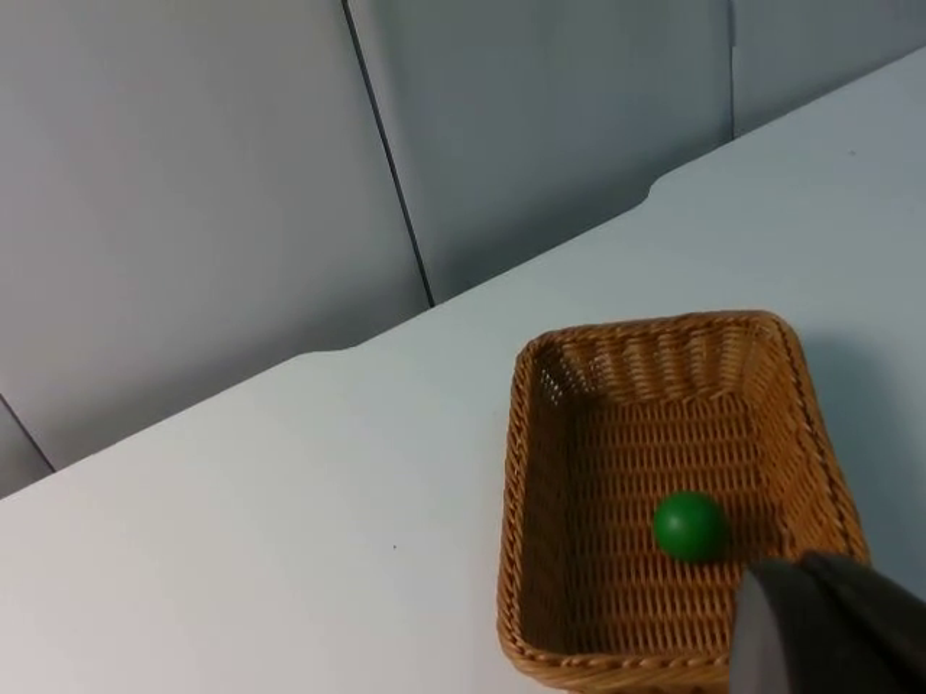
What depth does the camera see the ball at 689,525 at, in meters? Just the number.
0.53
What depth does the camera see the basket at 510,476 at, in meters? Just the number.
0.57
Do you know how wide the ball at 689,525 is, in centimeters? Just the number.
4
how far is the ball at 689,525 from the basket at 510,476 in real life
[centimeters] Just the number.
11
